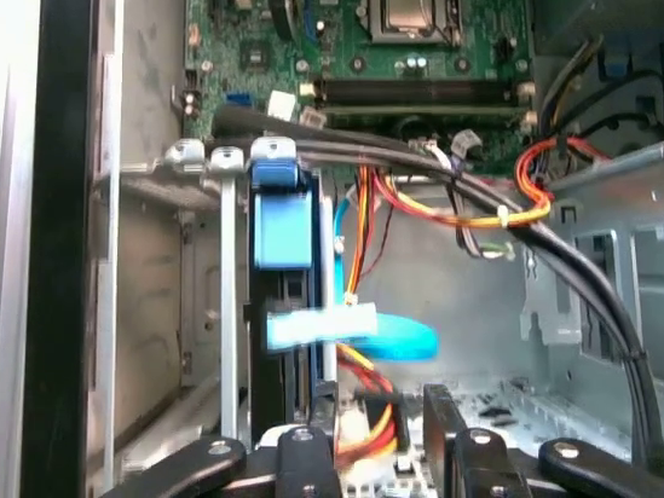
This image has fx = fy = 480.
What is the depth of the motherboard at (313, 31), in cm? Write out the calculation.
Physical size ≈ 24.9 cm
Edges: (186, 28), (527, 38)
Size in the image = sqrt((527 - 186)^2 + (38 - 28)^2) = 341 px
Distance = focal length * physical size / size in the image = 480 * 24.9 / 341 = 35.0 cm
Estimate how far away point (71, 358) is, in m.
0.163
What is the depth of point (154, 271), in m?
0.285
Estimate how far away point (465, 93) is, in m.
0.339
